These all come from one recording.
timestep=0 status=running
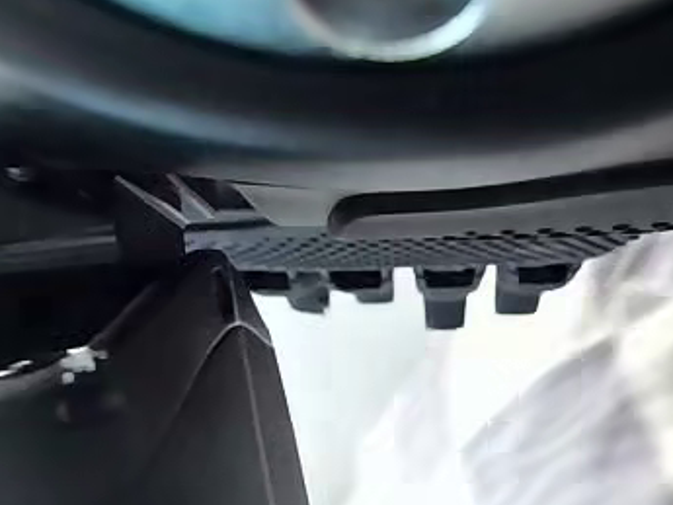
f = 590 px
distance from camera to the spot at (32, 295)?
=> 6.0 cm
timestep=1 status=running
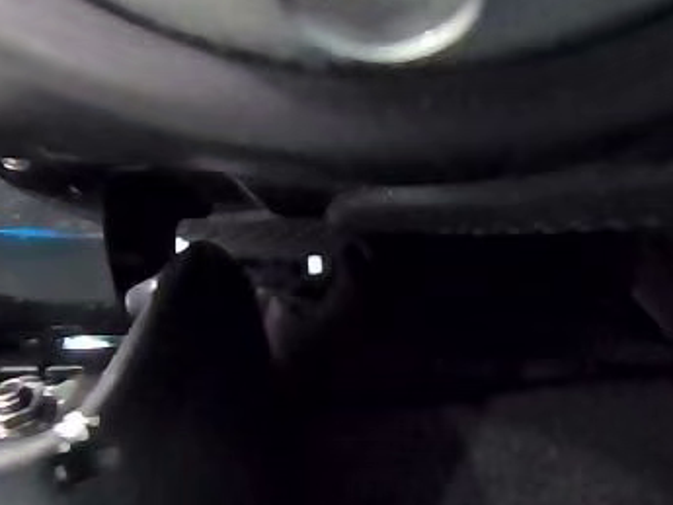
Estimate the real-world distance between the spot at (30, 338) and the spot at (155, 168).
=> 2.4 cm
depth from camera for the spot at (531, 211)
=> 7.1 cm
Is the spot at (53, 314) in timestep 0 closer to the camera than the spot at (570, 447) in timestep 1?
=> Yep
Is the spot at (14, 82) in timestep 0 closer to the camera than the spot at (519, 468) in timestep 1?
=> Yep
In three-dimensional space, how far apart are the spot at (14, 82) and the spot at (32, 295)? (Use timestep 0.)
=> 2.0 cm
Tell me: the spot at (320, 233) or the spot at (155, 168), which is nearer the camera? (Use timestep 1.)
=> The spot at (155, 168)
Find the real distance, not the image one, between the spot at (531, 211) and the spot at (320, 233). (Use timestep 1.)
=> 3.8 cm
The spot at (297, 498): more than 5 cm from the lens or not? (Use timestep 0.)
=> Yep
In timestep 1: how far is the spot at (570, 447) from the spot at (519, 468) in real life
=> 1.0 cm
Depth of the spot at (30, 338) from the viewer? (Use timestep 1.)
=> 6.6 cm
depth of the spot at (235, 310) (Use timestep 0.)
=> 7.2 cm
